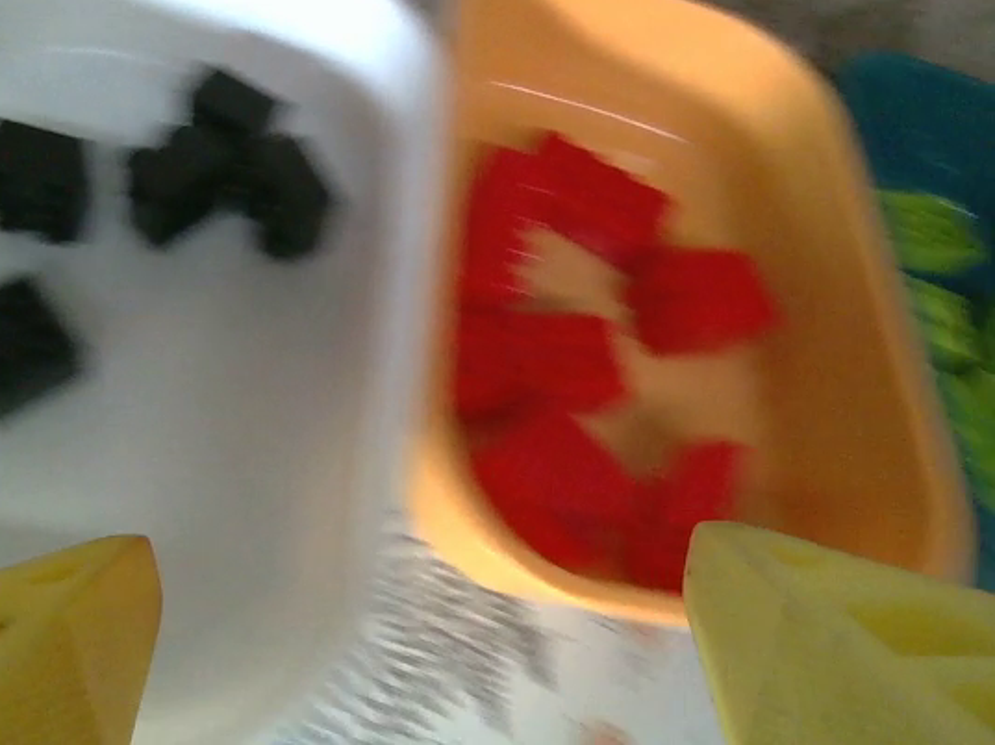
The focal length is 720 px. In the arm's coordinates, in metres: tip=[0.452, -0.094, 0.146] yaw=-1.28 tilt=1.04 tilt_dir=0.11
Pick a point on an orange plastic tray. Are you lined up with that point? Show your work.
Orange plastic tray: pixel (601, 58)
Going straight down, the gripper lands at: (315, 644)
Error right in the image ~ 0.112 m
Error up in the image ~ 0.240 m
Image right, in the arm's axes = (cos(yaw), sin(yaw)) = (cos(-1.28), sin(-1.28)) = (0.287, -0.958)
Image up, in the arm's axes = (-sin(yaw), cos(yaw)) = (0.958, 0.287)
Move = error right * image right + error up * image up = 0.112 * (0.287, -0.958) + 0.240 * (0.958, 0.287) = (0.262, -0.038) m
Goal = tip + move = (0.452, -0.094) + (0.262, -0.038) = (0.714, -0.132) m
Length of the move = sqrt(0.262**2 + (-0.038)**2) = 0.265 m
Lined up (within 0.02 m)? 0.265 >= 0.02, so no
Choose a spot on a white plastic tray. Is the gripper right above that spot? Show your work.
White plastic tray: pixel (236, 425)
Going straight down, the gripper lands at: (315, 644)
Error right in the image ~ -0.022 m
Error up in the image ~ 0.067 m
Image right, in the arm's axes = (cos(yaw), sin(yaw)) = (cos(-1.28), sin(-1.28)) = (0.287, -0.958)
Image up, in the arm's axes = (-sin(yaw), cos(yaw)) = (0.958, 0.287)
Move = error right * image right + error up * image up = -0.022 * (0.287, -0.958) + 0.067 * (0.958, 0.287) = (0.058, 0.040) m
Goal = tip + move = (0.452, -0.094) + (0.058, 0.040) = (0.510, -0.054) m
Length of the move = sqrt(0.058**2 + 0.040**2) = 0.070 m
Lined up (within 0.02 m)? 0.070 >= 0.02, so no
